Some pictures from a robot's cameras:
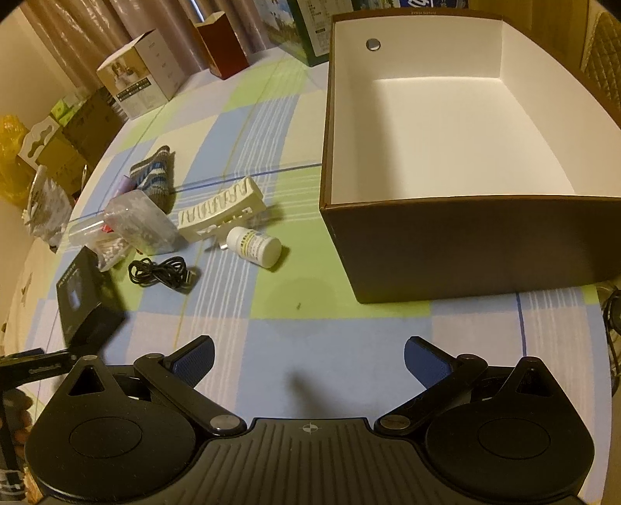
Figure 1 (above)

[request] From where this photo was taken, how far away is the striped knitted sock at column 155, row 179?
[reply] about 349 mm
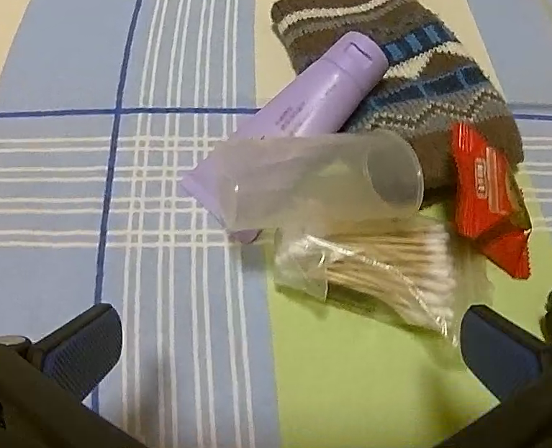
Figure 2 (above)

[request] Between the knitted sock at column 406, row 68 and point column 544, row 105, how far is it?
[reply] about 98 mm
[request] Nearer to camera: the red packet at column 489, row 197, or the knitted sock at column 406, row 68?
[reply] the red packet
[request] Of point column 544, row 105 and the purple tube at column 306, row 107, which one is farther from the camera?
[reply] point column 544, row 105
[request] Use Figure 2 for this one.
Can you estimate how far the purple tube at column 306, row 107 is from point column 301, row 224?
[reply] about 64 mm
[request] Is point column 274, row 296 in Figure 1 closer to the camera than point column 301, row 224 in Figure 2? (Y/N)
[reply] N
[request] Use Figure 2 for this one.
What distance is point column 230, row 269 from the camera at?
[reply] about 230 mm
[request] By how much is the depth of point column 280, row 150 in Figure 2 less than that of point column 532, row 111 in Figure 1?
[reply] 45 mm
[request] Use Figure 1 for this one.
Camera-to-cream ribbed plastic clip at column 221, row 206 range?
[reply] about 256 mm
